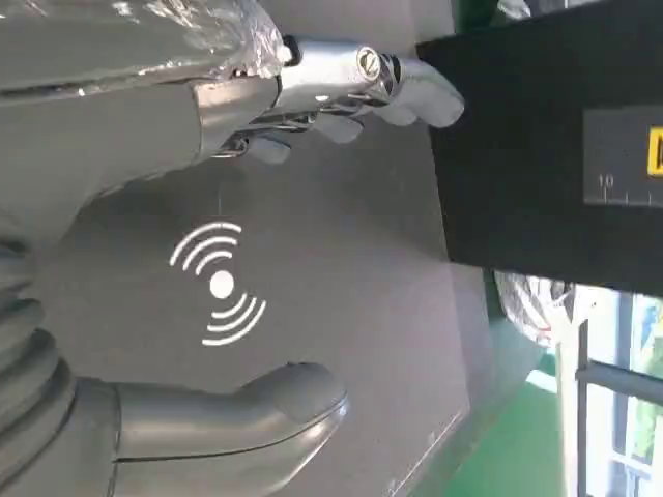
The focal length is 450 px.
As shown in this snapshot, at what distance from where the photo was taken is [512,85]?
246 millimetres

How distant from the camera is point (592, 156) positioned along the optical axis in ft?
0.761

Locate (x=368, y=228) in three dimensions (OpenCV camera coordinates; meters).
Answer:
(0.021, -0.012, 0.266)

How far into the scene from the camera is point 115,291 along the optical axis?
0.167 metres

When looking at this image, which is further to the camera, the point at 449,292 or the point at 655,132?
the point at 449,292

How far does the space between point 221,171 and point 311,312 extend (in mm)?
91

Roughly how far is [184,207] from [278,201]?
0.159ft

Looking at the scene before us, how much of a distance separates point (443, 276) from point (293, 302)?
145 millimetres

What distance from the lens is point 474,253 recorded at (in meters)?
0.312

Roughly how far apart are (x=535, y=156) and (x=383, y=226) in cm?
9.4

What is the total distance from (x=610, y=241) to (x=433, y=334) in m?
0.138

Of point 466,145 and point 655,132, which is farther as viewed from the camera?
point 466,145

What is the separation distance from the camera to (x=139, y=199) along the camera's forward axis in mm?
169

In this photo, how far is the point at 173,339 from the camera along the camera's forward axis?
0.186 meters

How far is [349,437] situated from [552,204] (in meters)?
0.185

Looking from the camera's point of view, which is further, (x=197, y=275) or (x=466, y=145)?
(x=466, y=145)

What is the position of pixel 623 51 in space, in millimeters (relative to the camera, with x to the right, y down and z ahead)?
(133, -90, 204)

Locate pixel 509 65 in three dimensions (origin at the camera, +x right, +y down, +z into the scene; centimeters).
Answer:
(9.6, -9.9, 24.3)

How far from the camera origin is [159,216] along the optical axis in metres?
0.175

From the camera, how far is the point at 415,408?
1.095ft

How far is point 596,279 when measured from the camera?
258 millimetres
